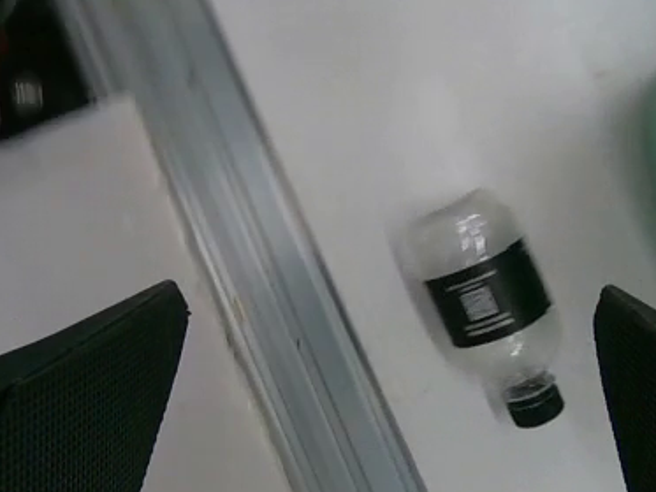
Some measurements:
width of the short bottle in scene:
6 cm
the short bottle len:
13 cm
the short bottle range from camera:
36 cm
